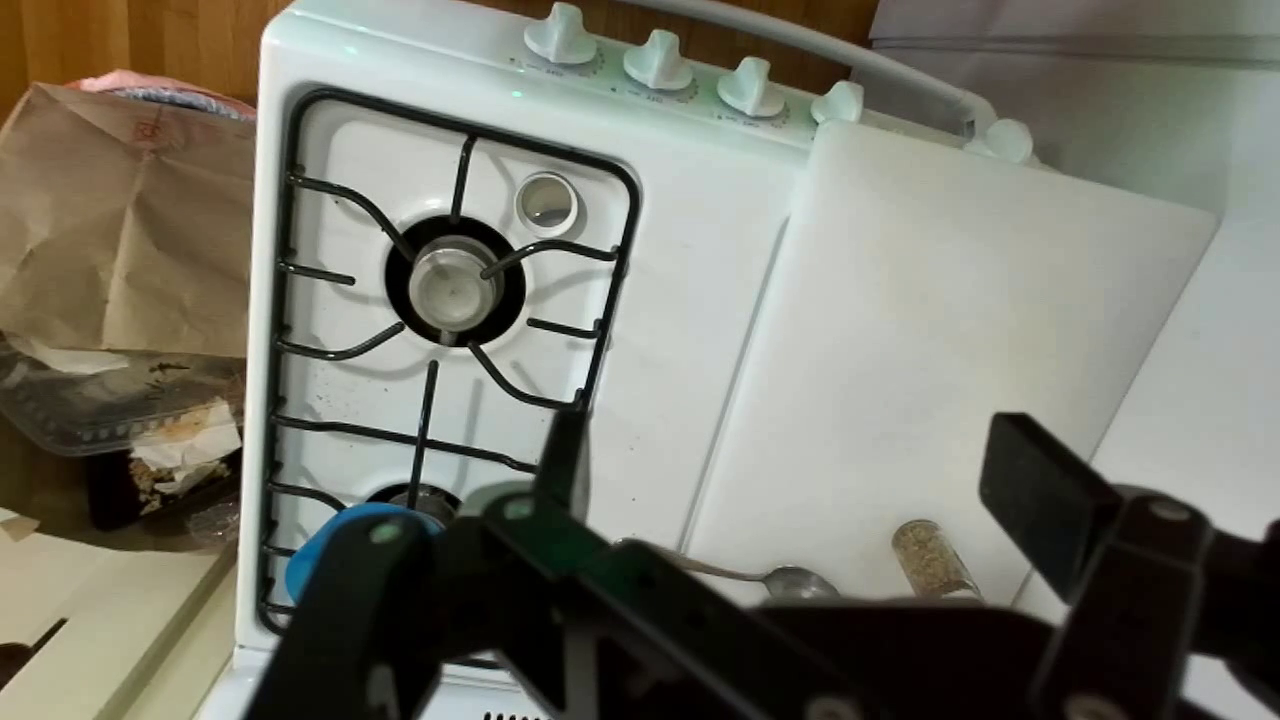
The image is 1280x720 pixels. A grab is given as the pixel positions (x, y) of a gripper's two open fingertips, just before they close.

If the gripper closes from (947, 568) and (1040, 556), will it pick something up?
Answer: No

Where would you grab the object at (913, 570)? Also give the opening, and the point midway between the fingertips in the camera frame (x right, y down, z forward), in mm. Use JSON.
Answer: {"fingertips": [[898, 578], [976, 554]], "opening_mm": 59, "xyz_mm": [219, 152, 549]}

